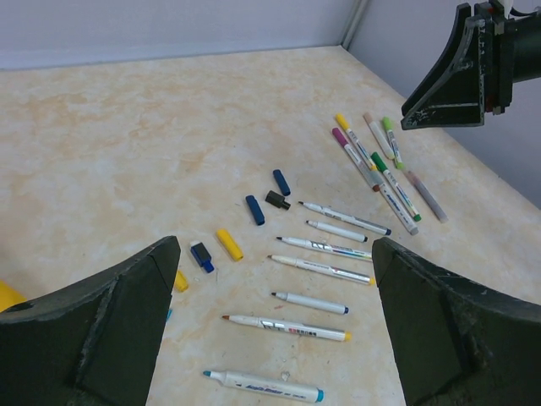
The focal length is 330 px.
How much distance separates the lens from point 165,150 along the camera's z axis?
0.452 m

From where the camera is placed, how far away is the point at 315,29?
2.662 ft

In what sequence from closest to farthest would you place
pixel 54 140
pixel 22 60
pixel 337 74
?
pixel 54 140
pixel 22 60
pixel 337 74

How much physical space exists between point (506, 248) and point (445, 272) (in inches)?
20.68

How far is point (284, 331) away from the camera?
33.4cm

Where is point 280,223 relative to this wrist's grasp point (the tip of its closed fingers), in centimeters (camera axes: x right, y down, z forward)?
(0.6, 0.7, 27.6)

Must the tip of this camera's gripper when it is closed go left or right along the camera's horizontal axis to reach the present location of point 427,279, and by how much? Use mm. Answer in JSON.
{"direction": "right", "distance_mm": 43}

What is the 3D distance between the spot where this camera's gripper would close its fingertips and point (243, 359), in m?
0.208

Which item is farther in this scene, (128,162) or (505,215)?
(505,215)

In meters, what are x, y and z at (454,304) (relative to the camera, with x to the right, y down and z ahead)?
(0.044, 0.025, 0.081)

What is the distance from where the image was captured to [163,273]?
129 mm

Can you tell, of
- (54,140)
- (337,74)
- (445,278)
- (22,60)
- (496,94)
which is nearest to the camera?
(445,278)

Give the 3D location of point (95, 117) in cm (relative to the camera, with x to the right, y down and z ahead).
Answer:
(-24.9, -11.9, 45.5)

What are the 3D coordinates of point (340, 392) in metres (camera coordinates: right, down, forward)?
(0.063, 0.182, 0.316)

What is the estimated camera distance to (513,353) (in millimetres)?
61

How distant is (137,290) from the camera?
105 mm

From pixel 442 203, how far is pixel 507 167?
0.250 meters

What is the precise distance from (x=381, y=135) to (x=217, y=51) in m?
0.381

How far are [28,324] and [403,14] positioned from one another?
895 millimetres

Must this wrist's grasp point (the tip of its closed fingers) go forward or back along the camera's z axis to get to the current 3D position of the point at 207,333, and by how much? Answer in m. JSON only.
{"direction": "forward", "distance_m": 0.168}

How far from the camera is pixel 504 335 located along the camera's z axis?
0.063 m

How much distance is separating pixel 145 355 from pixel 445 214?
1.729ft

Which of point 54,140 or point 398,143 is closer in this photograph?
point 54,140

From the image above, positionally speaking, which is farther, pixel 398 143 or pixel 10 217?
pixel 398 143

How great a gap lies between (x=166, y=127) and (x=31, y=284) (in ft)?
0.880

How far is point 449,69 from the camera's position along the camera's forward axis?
322mm

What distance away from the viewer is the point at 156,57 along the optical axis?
1.976 ft
